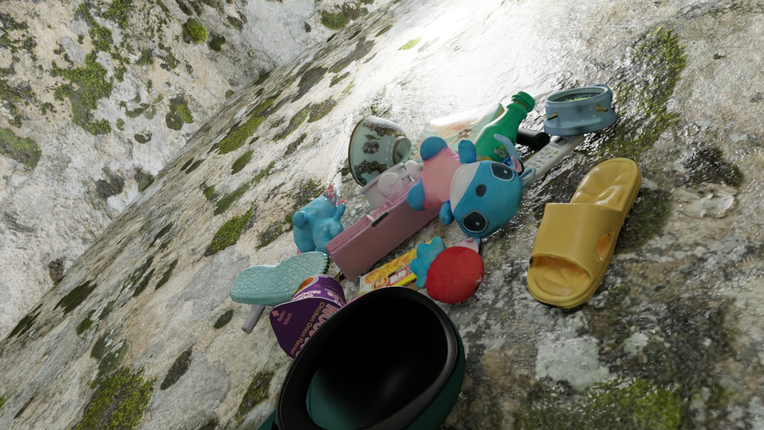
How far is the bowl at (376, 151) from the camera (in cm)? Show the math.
Edges: (353, 177), (410, 140)
True span ≈ 14.9 cm
Apparent span = √((410 - 353)² + (177 - 140)²) = 68 px
Focal length ≈ 550 px
Distance = focal length · true span / apparent span = 550 · 14.9 / 68 = 120.5 cm
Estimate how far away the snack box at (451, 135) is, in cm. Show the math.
Edges: (416, 139), (504, 112)
True span ≈ 18.8 cm
Apparent span = √((504 - 416)² + (139 - 112)²) = 92 px
Distance = focal length · true span / apparent span = 550 · 18.8 / 92 = 112.4 cm
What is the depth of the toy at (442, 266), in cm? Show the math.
Edges: (410, 269), (484, 269)
True span ≈ 11.0 cm
Apparent span = 484 - 410 = 74 px
Distance = focal length · true span / apparent span = 550 · 11.0 / 74 = 81.8 cm
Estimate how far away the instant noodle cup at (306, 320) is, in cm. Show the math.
Edges: (336, 279), (277, 341)
True span ≈ 14.1 cm
Apparent span = √((336 - 277)² + (341 - 279)²) = 86 px
Distance = focal length · true span / apparent span = 550 · 14.1 / 86 = 90.2 cm
